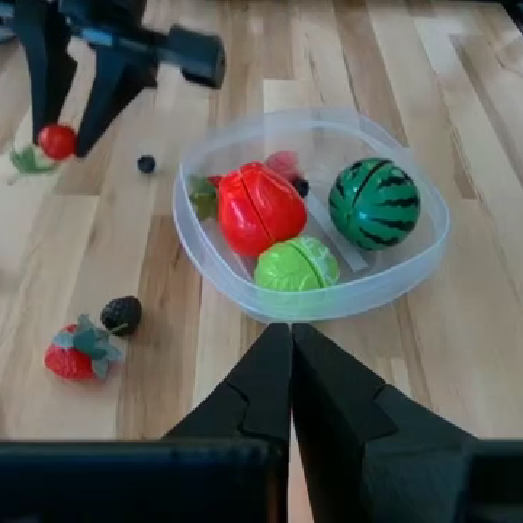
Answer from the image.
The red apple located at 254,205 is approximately 5.5 cm in width.
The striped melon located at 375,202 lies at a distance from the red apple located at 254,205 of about 7.7 cm.
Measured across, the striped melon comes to 6.1 cm.
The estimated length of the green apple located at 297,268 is 5.0 cm.
